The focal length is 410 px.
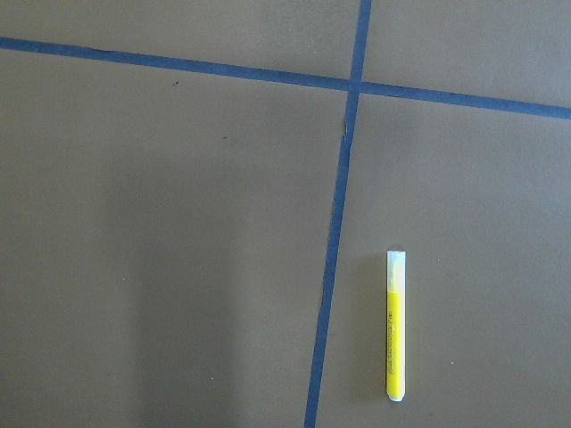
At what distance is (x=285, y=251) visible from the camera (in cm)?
37.4

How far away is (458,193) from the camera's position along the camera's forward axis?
373 mm

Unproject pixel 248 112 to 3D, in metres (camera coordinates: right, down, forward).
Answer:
(-0.034, -0.090, 0.372)

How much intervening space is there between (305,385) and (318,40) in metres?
0.313

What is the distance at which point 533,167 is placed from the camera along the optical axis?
0.372 meters

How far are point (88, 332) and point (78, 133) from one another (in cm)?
18.1

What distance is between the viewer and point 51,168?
37.4 centimetres

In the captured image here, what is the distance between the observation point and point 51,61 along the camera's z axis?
1.221 feet

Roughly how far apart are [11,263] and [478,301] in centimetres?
42.7

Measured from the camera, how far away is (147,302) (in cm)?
37.5

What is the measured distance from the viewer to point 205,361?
1.234 ft

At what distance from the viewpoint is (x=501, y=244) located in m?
0.373

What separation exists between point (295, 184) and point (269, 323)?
12.9 cm

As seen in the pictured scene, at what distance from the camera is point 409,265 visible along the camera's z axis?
0.374 meters

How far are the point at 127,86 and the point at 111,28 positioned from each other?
53mm

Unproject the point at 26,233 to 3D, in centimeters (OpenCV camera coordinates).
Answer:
(-23.7, 1.9, 37.5)

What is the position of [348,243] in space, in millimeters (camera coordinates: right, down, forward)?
(56, 28, 374)

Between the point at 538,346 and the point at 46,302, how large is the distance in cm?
45.0
